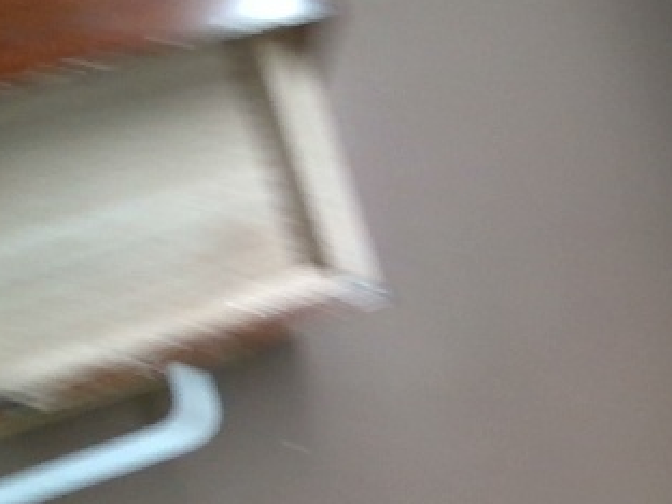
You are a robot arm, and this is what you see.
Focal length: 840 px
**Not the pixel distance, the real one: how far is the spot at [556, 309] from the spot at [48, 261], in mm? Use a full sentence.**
The spot at [556, 309] and the spot at [48, 261] are 316 millimetres apart.

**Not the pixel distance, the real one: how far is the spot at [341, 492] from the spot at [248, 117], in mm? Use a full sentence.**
The spot at [341, 492] and the spot at [248, 117] are 239 millimetres apart.

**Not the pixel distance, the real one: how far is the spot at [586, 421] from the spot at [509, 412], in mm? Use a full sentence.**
The spot at [586, 421] and the spot at [509, 412] are 55 millimetres apart.

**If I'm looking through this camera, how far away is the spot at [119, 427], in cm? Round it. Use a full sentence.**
From the lens, the spot at [119, 427] is about 50 centimetres away.

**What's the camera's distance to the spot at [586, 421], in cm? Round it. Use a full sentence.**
Looking through the camera, the spot at [586, 421] is about 53 centimetres away.

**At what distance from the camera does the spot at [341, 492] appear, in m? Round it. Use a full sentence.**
In this image, the depth of the spot at [341, 492] is roughly 0.51 metres.

